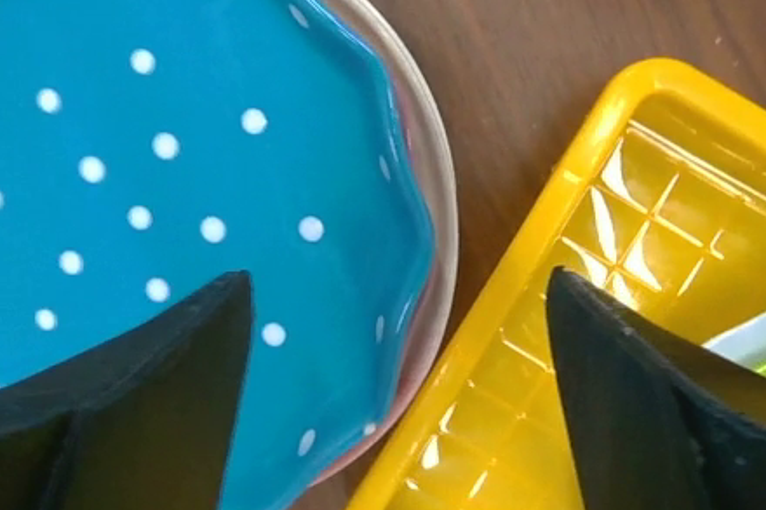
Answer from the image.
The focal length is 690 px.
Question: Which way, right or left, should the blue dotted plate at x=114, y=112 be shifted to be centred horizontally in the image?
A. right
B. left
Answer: A

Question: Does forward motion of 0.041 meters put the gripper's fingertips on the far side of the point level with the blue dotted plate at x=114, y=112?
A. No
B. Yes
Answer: A

